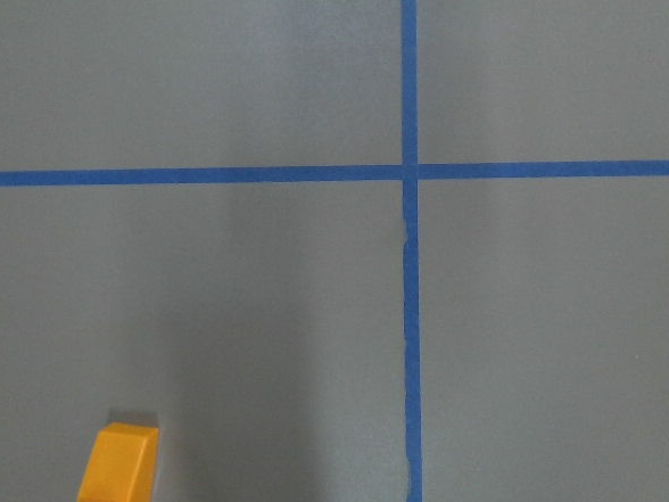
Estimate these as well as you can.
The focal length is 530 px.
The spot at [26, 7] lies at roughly fourteen inches from the camera.
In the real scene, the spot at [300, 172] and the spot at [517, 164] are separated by five inches, point to point.
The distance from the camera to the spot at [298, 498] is thirteen inches.
